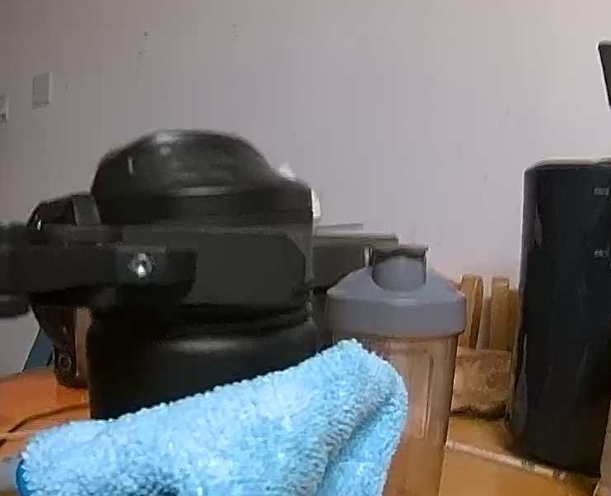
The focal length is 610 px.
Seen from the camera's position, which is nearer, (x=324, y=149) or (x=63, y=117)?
(x=324, y=149)

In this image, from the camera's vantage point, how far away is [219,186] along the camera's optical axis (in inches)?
6.26

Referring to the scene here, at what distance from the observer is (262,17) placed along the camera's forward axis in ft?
3.92

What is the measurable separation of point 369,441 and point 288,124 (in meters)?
1.08

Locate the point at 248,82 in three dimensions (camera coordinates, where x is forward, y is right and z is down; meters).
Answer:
(1.220, -0.107, -0.339)

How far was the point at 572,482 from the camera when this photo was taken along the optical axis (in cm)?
49.2

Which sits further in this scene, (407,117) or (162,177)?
(407,117)

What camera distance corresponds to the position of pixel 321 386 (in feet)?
0.39

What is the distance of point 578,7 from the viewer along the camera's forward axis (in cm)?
88.5

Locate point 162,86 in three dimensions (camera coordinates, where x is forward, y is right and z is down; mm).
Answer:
(1334, -308, -375)

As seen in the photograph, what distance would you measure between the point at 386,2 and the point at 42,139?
101.2 cm

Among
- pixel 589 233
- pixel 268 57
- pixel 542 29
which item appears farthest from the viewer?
pixel 268 57

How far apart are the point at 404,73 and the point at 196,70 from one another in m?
0.47

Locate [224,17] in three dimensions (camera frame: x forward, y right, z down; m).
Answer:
(1.240, -0.152, -0.497)

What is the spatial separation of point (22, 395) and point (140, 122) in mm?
799

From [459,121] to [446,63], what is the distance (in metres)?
0.11

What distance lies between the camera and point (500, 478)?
50.5 cm

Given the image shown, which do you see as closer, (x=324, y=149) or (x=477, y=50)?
(x=477, y=50)

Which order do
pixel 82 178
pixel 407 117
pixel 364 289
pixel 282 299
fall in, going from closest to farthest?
pixel 282 299
pixel 364 289
pixel 407 117
pixel 82 178

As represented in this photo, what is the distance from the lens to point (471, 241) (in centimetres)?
100.0

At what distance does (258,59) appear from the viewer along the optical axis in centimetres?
120.4

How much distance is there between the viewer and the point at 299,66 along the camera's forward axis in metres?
1.16

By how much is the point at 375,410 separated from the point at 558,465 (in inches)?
18.91
